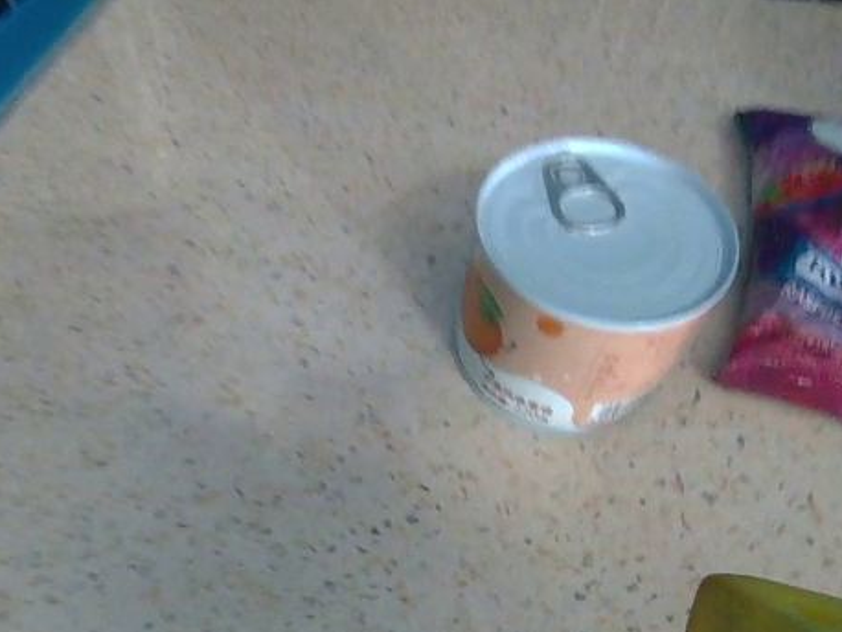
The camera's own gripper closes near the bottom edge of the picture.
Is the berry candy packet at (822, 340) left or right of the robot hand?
Confirmed: right.
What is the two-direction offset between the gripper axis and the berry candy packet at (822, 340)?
Move 163 mm to the right and 31 mm down.
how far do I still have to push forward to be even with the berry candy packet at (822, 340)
Looks like 146 mm.
